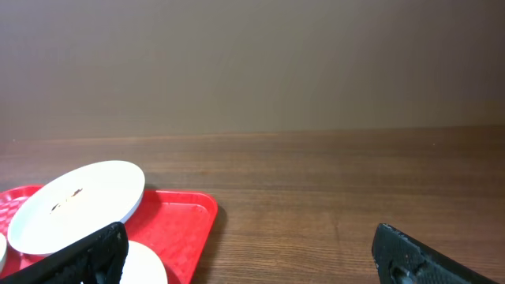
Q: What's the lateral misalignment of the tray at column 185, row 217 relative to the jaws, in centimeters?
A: My estimate is 9cm left.
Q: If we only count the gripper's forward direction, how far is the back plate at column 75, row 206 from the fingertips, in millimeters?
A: 250mm or so.
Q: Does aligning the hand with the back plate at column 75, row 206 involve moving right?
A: No
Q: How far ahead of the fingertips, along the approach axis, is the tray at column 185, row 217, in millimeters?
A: Roughly 217mm ahead of the tips.
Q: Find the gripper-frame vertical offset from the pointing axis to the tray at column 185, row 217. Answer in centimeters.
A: It's 18cm down in the gripper's frame.
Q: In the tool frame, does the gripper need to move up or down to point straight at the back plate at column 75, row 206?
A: It's down.
